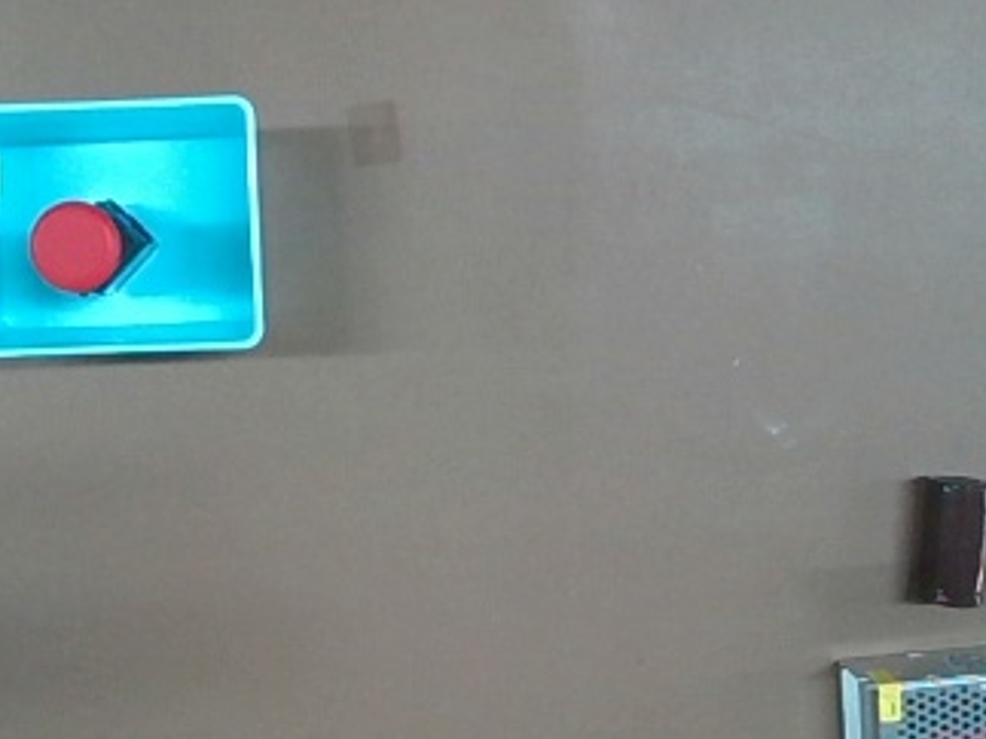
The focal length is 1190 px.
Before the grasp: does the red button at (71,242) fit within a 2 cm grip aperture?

nope

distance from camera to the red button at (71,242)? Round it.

50 cm

